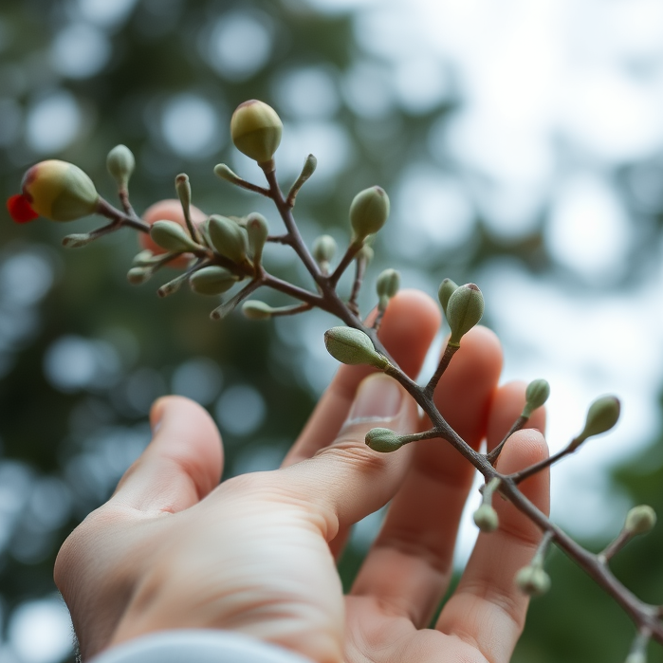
The camera sees the red-tipped bud at pixel [60, 191] at a depth of 13 inches.
The eucalyptus sprig sits 13 inches from the camera.
Looking through the camera, the spot at [247, 267] is about 14 inches away.
Depth-wise, of the spot at [461, 319] and the spot at [437, 508], the nearer is the spot at [461, 319].
